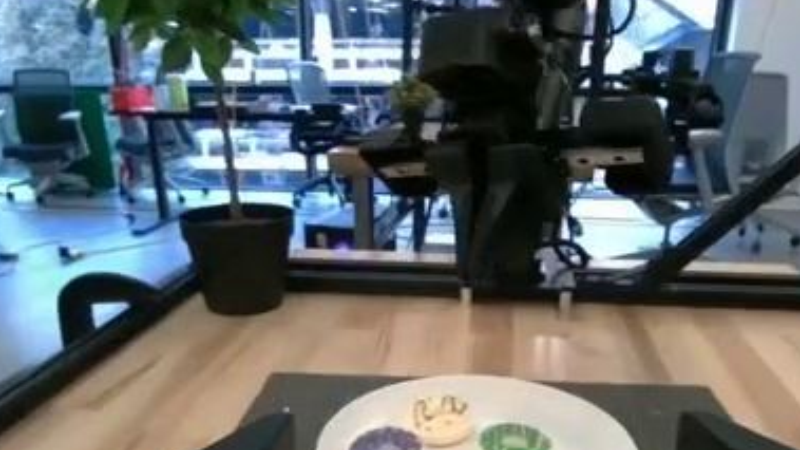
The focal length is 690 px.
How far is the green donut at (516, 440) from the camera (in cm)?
43.7
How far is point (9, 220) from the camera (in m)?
4.40
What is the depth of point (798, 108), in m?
4.00
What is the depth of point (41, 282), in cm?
355.2
